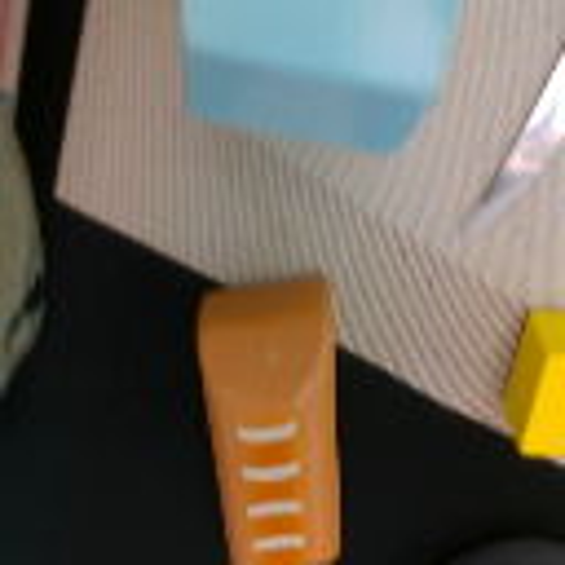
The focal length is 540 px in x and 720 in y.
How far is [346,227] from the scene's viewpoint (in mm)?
181

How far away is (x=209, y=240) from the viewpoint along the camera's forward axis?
0.605 feet

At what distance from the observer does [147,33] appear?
0.16 m

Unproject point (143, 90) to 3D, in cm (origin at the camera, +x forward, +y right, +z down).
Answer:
(16.6, -4.3, -4.6)

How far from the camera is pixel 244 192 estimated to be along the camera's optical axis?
0.18 m

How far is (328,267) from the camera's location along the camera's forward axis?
0.19 m

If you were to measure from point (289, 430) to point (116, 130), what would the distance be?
9.4cm

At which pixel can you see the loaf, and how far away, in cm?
[271,421], 18.7 cm

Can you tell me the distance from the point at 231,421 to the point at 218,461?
0.02 meters

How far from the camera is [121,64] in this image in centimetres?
16.3

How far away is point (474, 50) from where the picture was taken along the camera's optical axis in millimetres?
159

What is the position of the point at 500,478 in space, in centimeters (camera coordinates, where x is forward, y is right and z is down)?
(22.4, 9.0, 5.9)

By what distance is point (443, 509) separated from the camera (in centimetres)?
23.0

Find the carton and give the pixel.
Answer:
(320,68)

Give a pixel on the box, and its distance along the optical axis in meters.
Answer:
(540, 381), 0.188 meters

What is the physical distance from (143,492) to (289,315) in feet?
0.31

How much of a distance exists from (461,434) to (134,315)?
0.13m
